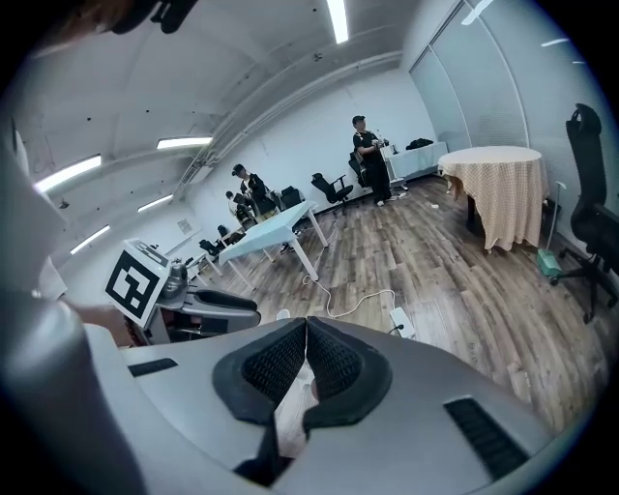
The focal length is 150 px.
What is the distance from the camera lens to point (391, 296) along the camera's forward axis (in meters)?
1.026

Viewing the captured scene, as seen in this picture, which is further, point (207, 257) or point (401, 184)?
point (207, 257)

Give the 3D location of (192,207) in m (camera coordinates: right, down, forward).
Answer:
(-4.683, -1.550, 5.055)

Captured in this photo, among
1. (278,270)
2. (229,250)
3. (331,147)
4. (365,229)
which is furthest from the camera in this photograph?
(331,147)

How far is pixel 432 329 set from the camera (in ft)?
2.171

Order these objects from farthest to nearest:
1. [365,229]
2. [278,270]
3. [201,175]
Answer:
[201,175] > [278,270] > [365,229]

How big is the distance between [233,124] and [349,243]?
4.067 meters

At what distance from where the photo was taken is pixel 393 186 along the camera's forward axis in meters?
2.851

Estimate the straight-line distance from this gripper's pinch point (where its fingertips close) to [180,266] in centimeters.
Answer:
17.4

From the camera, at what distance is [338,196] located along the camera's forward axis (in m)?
3.045

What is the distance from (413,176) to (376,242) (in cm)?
248.5

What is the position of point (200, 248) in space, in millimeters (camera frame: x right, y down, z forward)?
(-4328, 166, 5229)

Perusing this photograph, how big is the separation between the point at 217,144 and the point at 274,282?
4171 millimetres

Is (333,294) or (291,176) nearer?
(333,294)

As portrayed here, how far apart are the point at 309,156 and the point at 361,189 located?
4.918 ft

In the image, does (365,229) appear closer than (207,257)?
Yes

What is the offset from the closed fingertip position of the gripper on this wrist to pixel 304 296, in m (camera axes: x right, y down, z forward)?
(-0.019, 0.500, 1.414)

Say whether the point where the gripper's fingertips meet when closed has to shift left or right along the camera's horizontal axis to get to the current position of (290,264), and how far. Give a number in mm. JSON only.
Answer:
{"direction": "left", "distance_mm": 245}

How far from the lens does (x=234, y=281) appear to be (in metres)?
2.755

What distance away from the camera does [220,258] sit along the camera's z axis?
6.222 ft

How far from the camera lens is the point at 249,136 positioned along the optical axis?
129.24 inches

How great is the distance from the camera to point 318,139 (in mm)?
2973

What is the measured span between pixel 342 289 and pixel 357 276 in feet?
0.671

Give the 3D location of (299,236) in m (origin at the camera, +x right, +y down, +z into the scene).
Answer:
(-0.158, -0.185, 3.152)

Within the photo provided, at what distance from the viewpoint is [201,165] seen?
11.003 ft

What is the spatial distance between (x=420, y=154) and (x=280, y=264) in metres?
3.384

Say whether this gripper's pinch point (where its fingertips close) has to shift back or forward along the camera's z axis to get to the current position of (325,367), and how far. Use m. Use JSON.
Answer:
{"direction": "back", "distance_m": 0.026}
